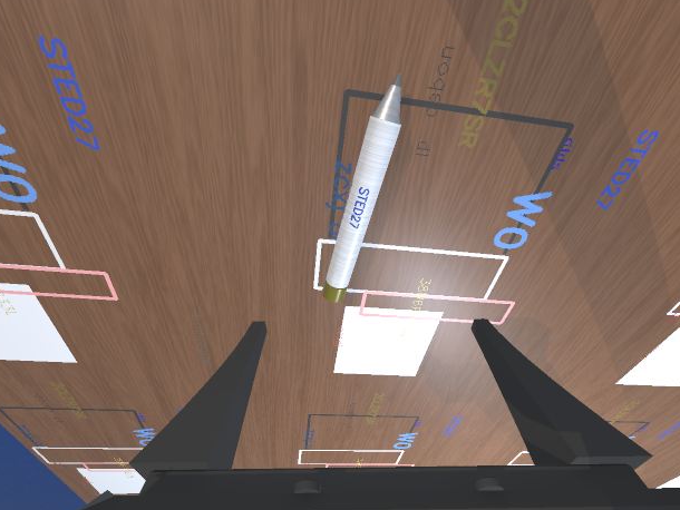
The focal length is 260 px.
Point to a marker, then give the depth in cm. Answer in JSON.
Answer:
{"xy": [363, 190], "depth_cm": 15.3}

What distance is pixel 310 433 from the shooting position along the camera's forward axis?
340mm

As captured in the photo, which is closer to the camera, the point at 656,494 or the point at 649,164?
the point at 656,494

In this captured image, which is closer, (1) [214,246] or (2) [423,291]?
(1) [214,246]

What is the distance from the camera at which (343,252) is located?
0.574 feet

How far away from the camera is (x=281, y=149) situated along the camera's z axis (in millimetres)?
156

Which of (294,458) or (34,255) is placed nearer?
(34,255)

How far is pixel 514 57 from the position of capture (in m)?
0.14

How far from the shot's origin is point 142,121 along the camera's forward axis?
0.15 meters

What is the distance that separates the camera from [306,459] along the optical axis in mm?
379

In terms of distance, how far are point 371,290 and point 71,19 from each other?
22.6 centimetres

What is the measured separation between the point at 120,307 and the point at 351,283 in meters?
0.19

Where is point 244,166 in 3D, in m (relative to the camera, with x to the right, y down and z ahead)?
(-0.058, -0.054, 0.160)

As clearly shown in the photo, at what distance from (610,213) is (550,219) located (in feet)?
0.14

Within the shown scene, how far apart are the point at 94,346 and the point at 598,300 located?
1.498ft

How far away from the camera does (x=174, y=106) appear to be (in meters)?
0.14

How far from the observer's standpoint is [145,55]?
0.13m

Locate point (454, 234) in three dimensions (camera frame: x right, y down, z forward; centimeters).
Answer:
(8.4, -1.5, 19.0)
